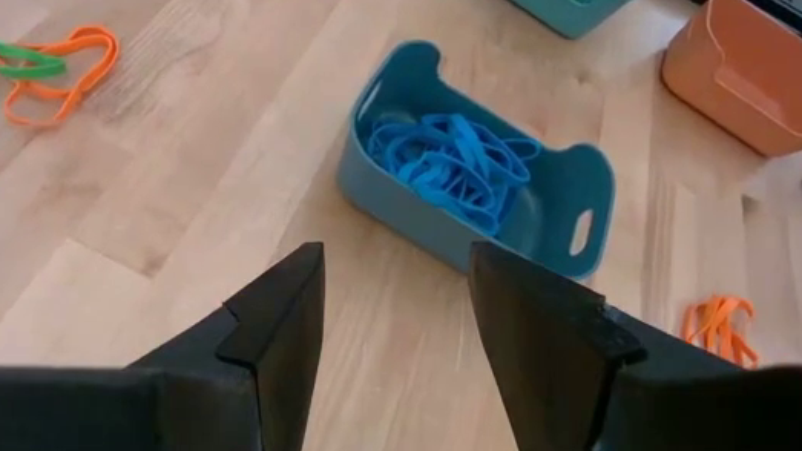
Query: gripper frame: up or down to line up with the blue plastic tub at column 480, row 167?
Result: down
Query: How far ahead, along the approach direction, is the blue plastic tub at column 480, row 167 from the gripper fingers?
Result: 18.9 centimetres
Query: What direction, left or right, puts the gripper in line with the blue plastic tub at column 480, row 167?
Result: right
